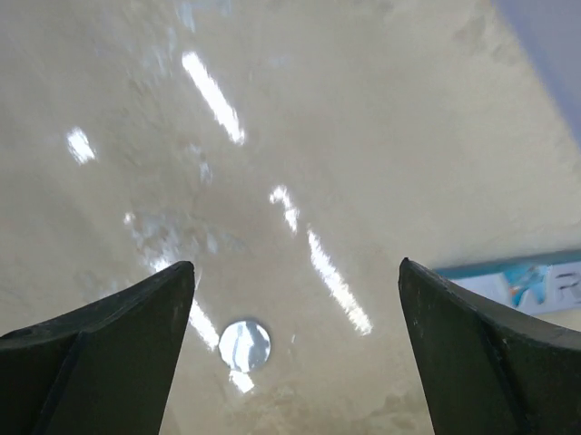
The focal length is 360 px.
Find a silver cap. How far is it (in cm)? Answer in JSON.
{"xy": [245, 345], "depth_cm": 36.7}
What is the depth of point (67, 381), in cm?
6.6
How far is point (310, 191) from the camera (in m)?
0.367
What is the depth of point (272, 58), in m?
0.359
